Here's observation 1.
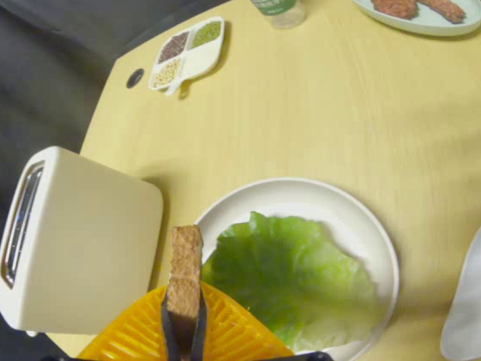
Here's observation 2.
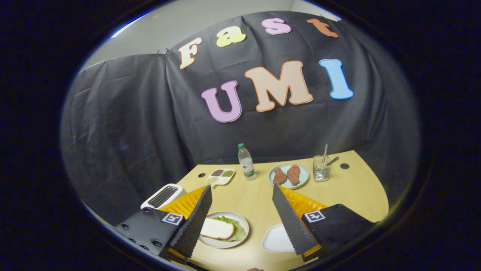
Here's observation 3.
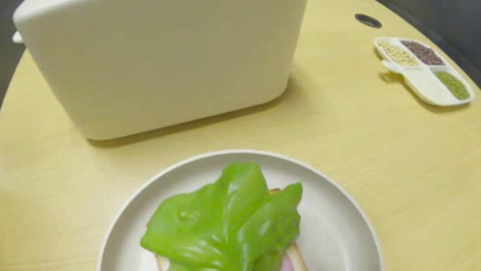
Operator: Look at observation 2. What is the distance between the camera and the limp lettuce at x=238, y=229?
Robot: I'd estimate 316 mm.
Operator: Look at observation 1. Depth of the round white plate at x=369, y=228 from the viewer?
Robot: Depth: 208 mm.
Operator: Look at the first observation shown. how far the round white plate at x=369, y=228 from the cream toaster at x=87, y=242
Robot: Best guess: 253 mm.
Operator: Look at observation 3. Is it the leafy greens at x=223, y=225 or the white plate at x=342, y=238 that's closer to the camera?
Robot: The nearer one is the leafy greens.
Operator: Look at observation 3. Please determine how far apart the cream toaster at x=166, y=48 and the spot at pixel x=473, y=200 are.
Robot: Approximately 360 mm.
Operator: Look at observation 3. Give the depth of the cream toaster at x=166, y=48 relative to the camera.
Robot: The camera is 176 mm from the cream toaster at x=166, y=48.
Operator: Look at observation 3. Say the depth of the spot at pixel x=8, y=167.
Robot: 226 mm from the camera.
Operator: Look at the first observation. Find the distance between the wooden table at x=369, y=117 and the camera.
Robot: Depth: 258 mm.
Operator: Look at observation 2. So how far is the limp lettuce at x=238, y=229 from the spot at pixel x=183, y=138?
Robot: Just about 887 mm.
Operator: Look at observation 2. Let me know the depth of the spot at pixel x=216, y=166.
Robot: That's 889 mm.
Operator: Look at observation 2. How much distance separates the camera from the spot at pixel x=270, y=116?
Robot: 708 mm.
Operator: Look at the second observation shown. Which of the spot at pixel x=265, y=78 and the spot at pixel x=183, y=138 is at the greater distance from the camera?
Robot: The farther one is the spot at pixel x=183, y=138.
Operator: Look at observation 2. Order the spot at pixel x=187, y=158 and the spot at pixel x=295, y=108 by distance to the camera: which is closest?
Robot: I'd say the spot at pixel x=295, y=108.
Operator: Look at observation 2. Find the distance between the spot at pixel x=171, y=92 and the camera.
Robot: About 841 mm.
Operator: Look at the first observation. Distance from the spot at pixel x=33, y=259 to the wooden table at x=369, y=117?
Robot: I'd say 349 mm.
